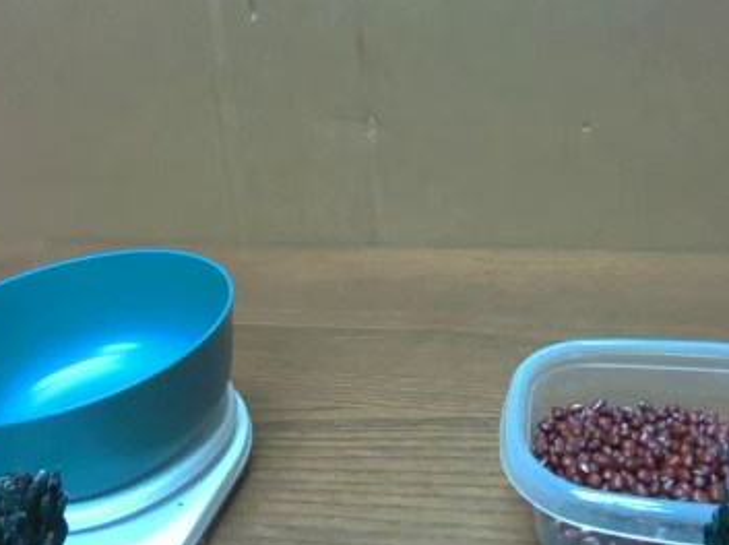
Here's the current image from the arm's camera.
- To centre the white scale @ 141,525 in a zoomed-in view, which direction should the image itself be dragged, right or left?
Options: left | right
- right
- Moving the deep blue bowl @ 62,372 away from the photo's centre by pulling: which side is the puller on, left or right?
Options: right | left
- left
